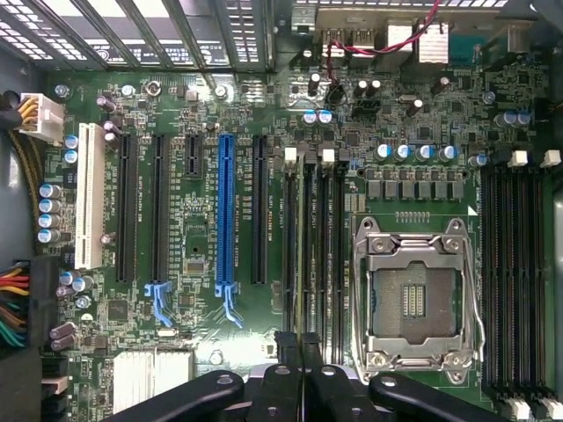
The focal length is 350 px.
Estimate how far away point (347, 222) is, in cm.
21.6
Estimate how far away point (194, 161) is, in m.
0.21
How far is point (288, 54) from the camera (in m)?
0.22
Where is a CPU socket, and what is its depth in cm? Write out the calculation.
Location: (415, 308)
Opposite edges: (416, 370), (419, 233)
Size in the image = √((419 - 416)² + (370 - 233)²) = 137 px
Actual size ≈ 8.3 cm
Distance = focal length × actual size / size in the image = 350 × 8.3 / 137 = 21.2 cm
